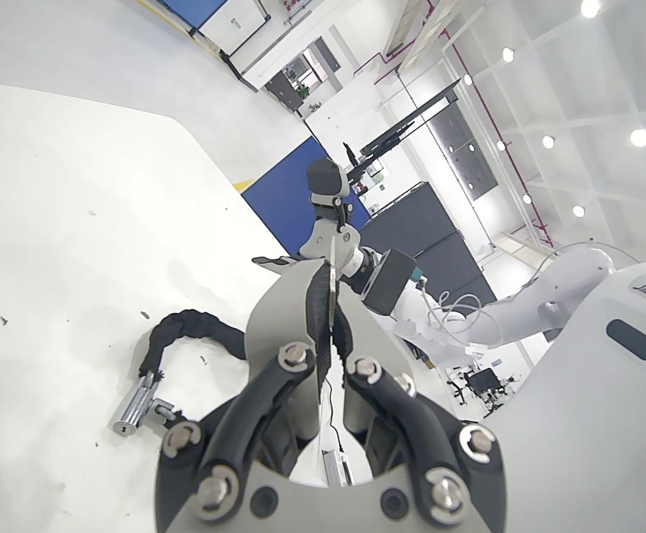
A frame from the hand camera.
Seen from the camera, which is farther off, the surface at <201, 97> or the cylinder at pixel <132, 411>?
surface at <201, 97>
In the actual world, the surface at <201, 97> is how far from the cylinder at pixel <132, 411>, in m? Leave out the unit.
3.66
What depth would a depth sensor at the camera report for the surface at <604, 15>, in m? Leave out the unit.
2.97
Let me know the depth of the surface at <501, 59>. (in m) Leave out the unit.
4.85
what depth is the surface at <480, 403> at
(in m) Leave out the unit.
5.56
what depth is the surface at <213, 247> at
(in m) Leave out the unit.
0.53
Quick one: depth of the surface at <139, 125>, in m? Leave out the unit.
0.57
